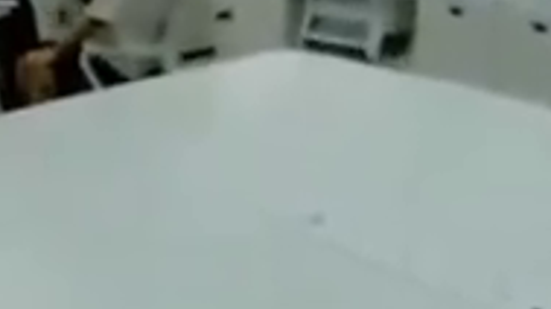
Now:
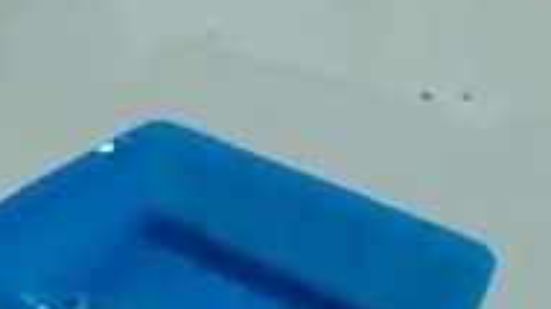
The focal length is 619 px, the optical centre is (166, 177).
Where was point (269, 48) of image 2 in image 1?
[377, 240]
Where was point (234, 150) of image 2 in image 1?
out of view
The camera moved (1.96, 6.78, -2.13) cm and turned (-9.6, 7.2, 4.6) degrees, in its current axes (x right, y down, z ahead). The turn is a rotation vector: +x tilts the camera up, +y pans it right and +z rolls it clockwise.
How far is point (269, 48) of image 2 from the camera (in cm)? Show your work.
In image 1: (377, 240)
Lens distortion: too large to triangulate
Estimated depth ≈ 50.8 cm
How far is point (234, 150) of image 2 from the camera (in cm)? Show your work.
In image 1: out of view, so can't triangulate
Estimated depth ≈ 26.3 cm
